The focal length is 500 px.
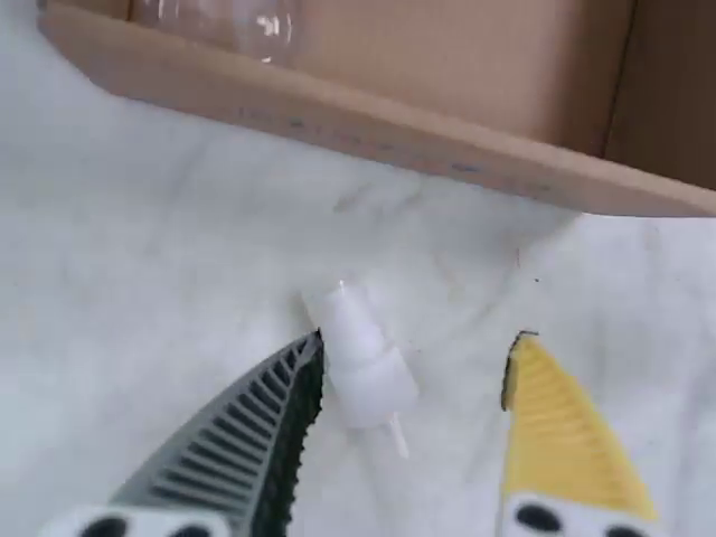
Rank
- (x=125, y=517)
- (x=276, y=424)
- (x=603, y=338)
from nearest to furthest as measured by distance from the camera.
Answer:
1. (x=125, y=517)
2. (x=276, y=424)
3. (x=603, y=338)

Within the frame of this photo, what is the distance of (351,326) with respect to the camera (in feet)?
0.529

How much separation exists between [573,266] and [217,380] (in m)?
0.130

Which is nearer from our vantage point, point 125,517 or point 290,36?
point 125,517

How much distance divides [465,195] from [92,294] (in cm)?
12.2

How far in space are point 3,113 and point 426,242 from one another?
130 mm

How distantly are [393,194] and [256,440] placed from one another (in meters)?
0.097

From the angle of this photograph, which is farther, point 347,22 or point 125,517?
point 347,22

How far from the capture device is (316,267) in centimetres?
16.2

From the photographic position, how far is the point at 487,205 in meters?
0.176

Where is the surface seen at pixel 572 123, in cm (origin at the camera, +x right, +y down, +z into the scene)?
(7.5, -5.1, 17.8)

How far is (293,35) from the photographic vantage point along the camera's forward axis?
155mm

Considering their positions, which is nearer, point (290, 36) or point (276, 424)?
point (276, 424)

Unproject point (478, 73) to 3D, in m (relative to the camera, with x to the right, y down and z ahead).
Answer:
(0.040, -0.066, 0.170)

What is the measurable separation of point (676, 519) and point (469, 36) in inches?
7.87

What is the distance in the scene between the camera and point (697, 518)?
201mm

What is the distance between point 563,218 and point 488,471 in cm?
9.4

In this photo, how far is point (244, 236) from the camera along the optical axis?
157mm

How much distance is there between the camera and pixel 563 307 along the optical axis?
0.184 metres

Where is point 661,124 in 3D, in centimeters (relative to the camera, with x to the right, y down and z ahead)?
(9.3, -4.5, 15.6)

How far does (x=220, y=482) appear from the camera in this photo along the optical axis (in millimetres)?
84

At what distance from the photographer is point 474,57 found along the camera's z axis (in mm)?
170

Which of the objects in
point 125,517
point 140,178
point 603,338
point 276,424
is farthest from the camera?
point 603,338
